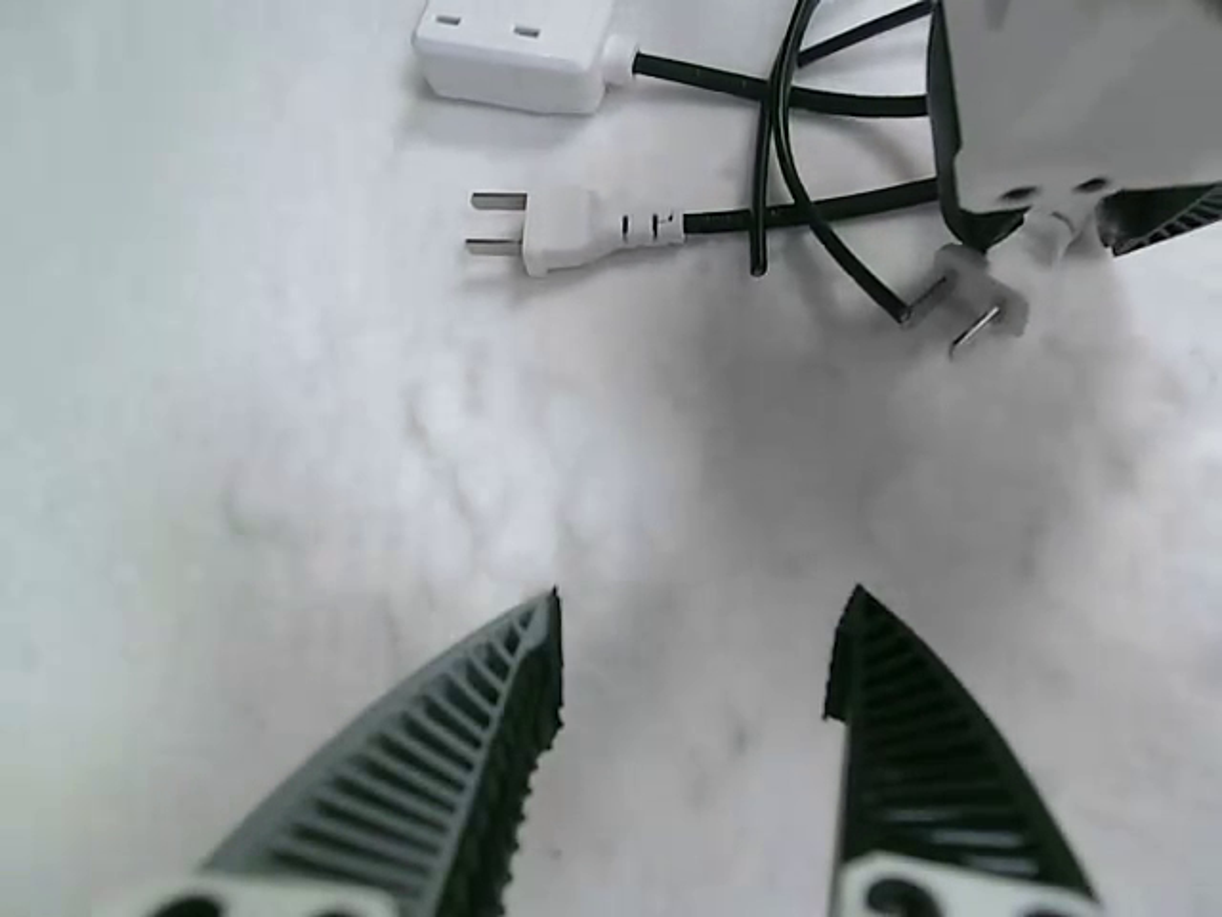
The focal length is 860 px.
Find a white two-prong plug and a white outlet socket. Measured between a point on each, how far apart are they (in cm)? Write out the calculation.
White two-prong plug: pixel (556, 230), depth ≈ 20.6 cm
White outlet socket: pixel (514, 46), depth ≈ 21.3 cm
Gap across the image ≈ 4.8 cm
Depth gap = 21.3 - 20.6 = 0.7 cm
Distance = sqrt(gap across the image^2 + depth gap^2) = sqrt(4.8^2 + 0.7^2) = 4.9 cm
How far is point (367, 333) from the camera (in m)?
0.220
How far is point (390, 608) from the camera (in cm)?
19.5
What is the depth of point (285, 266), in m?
0.233
